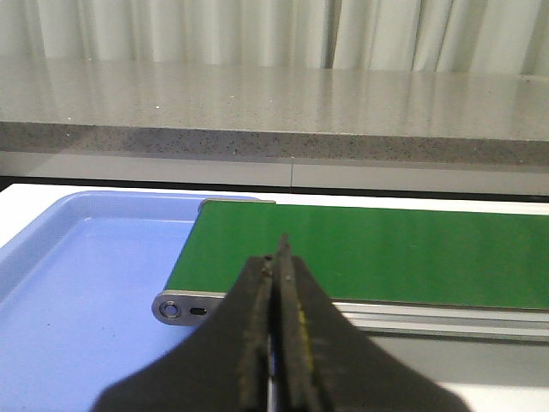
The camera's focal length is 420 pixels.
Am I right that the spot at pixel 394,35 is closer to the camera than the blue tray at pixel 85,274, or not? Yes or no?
no
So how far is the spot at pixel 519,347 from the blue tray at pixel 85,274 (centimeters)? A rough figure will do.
Around 41 cm.
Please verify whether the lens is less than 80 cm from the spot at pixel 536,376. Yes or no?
yes
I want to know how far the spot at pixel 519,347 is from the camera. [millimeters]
Looks like 355 mm.
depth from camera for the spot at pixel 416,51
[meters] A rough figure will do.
Roughly 1.13 m.
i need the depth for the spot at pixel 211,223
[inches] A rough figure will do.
Looks like 16 in.
